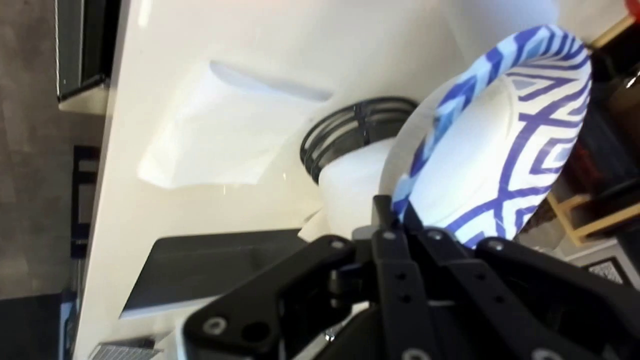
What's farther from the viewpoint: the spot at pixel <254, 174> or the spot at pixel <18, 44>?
the spot at pixel <18, 44>
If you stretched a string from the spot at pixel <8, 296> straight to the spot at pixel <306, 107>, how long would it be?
3631 mm
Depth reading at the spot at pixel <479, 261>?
103 mm
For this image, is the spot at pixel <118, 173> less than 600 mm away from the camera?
yep
